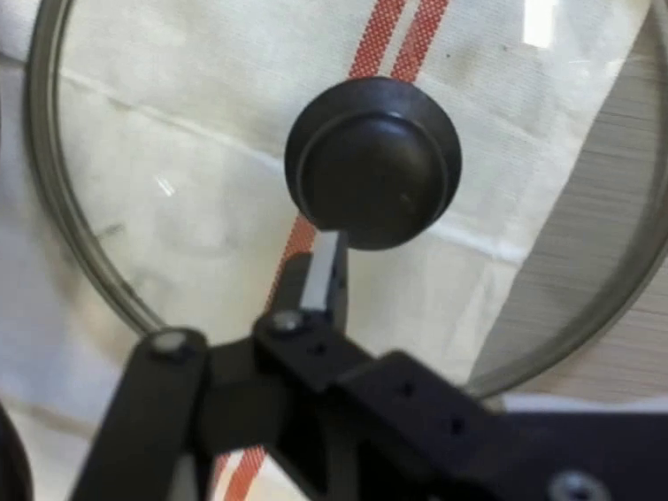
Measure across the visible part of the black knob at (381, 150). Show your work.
Real size ≈ 5.4 cm
Edge pixels: (317, 228), (428, 95)
Apparent size = √((428 - 317)² + (228 - 95)²) = 173 px
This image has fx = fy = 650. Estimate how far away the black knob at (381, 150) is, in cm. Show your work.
Distance = focal length × real size / apparent size = 650 × 5.4 / 173 = 20.3 cm
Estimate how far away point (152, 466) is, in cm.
8.2
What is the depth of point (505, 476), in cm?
7.4
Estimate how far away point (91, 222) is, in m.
0.263
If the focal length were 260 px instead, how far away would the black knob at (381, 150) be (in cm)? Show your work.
Distance = focal length × real size / apparent size = 260 × 5.4 / 173 = 8.1 cm
